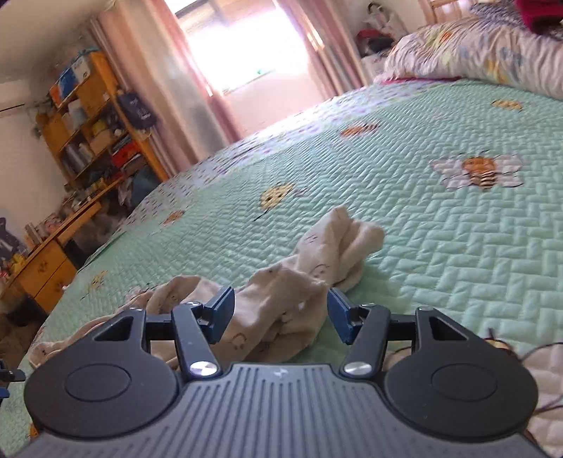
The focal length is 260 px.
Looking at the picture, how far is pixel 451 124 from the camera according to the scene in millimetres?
413

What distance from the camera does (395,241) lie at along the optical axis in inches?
9.93

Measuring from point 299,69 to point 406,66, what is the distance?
55.76 inches

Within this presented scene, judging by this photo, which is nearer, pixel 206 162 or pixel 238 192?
pixel 238 192

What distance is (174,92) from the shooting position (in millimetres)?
2025

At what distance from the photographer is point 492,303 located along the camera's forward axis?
0.14m

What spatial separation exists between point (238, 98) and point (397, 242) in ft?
7.89

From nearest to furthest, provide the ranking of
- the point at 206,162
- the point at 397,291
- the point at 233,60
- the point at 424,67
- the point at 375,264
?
the point at 397,291
the point at 375,264
the point at 424,67
the point at 206,162
the point at 233,60

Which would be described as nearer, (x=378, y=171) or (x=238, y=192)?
(x=378, y=171)

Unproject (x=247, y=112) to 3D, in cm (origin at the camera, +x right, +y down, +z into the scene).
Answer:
(-32.5, -109.5, 230.4)

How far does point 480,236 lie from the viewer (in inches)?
7.64

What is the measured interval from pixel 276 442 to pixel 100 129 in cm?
273.3

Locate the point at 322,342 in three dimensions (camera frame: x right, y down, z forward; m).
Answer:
(0.030, 0.083, 0.179)

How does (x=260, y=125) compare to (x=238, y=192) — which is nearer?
(x=238, y=192)

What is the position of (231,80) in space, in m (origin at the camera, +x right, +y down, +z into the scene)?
(-0.499, -1.476, 2.283)

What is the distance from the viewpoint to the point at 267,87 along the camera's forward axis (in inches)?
87.25

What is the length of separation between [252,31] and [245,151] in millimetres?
2022

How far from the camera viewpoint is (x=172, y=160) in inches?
89.67

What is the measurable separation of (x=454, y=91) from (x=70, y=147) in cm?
289.9

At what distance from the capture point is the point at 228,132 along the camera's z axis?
89.67 inches

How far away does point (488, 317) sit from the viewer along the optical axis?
0.440 ft

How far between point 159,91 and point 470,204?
2.50 m

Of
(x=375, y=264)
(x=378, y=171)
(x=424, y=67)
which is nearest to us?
(x=375, y=264)
